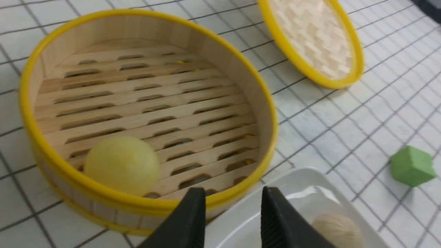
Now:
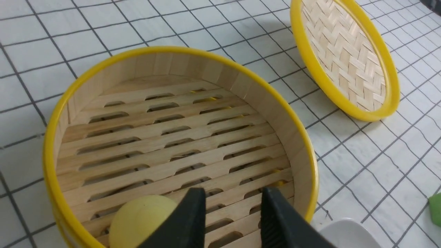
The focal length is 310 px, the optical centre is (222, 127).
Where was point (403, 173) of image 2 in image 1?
[367, 135]
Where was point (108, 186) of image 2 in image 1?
[82, 133]
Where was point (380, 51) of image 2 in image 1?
[347, 28]
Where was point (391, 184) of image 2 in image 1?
[355, 144]
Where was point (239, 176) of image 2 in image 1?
[208, 129]
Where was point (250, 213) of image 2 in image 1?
[218, 159]
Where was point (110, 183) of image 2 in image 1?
[84, 130]
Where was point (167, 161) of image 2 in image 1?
[139, 113]
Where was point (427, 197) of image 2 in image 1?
[388, 156]
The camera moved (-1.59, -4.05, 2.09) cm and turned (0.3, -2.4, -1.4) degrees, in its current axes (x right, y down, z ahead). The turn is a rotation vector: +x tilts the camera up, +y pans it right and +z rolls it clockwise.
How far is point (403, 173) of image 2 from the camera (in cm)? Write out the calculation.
Match in image 1: (367, 135)
Lens distortion: small
With the camera's turn undone = (367, 135) rotated by (-0.3, 2.4, 1.4) degrees = (383, 141)
Disparity in y = 141 - 173 = -32 px
Pixels from centre = 141 - 127 = 14 px
Depth = (focal length × move down - pixels from centre × move ahead) / disparity = (310 × (-4.05) - 14 × 2.09) / (-32) = (-1255.5 - 29.26) / (-32) = -1284.76 / (-32) = 40.1 cm
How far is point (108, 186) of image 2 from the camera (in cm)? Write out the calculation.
Match in image 1: (82, 133)
Lens distortion: small
With the camera's turn undone = (82, 133) rotated by (-0.3, 2.4, 1.4) degrees = (97, 131)
Disparity in y = 131 - 186 = -55 px
Pixels from centre = 131 - 127 = 4 px
Depth = (focal length × move down - pixels from centre × move ahead) / disparity = (310 × (-4.05) - 4 × 2.09) / (-55) = (-1255.5 - 8.36) / (-55) = -1263.86 / (-55) = 23.0 cm
